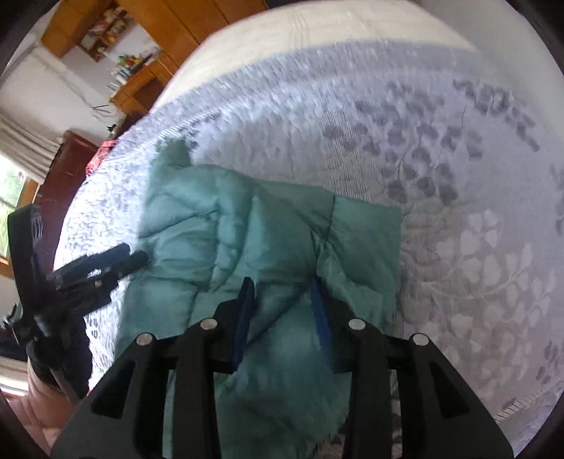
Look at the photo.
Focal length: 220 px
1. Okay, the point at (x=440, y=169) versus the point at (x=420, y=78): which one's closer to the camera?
The closer one is the point at (x=440, y=169).
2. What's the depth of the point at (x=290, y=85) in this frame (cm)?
29.7 cm.
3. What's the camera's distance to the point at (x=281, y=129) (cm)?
Looks like 26.7 cm.
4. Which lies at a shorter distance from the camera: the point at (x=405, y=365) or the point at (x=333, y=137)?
The point at (x=405, y=365).
